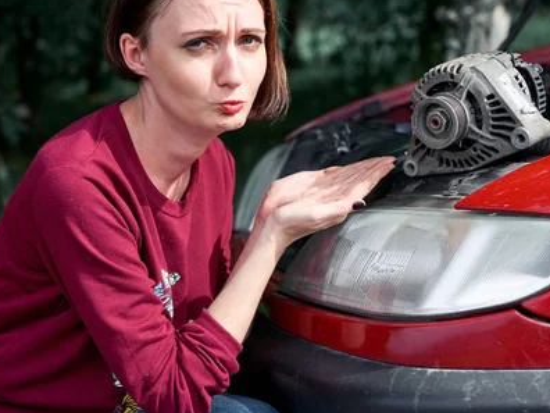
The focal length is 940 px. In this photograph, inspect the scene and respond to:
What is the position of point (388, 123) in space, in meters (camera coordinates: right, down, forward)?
(0.32, -0.24, 2.68)

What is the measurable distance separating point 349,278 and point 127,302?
0.42 metres

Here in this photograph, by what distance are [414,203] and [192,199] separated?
504 mm

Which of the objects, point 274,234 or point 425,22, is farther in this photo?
point 425,22

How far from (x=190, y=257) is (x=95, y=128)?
0.35 m

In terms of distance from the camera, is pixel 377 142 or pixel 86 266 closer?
pixel 86 266

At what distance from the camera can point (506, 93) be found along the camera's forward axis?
182 cm

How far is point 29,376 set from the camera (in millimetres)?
1913

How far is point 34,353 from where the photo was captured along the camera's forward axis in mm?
1932

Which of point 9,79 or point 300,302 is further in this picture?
point 9,79

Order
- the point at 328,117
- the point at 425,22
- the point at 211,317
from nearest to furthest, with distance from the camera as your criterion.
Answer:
1. the point at 211,317
2. the point at 328,117
3. the point at 425,22

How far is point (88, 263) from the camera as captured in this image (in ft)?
5.80

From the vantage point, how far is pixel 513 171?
5.74 ft

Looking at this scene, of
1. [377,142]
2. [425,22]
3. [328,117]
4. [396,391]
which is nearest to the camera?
[396,391]

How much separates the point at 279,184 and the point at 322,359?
1.65ft

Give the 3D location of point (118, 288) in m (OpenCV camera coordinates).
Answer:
(-0.29, 0.15, 1.77)

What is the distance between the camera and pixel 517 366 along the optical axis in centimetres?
154

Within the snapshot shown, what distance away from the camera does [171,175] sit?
6.62ft

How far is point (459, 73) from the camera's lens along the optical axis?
184 cm

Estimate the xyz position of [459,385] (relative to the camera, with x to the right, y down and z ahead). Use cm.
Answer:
(30, 29, 155)

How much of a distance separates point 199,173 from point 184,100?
28 centimetres

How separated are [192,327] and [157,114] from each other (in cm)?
44

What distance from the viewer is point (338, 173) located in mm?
2099
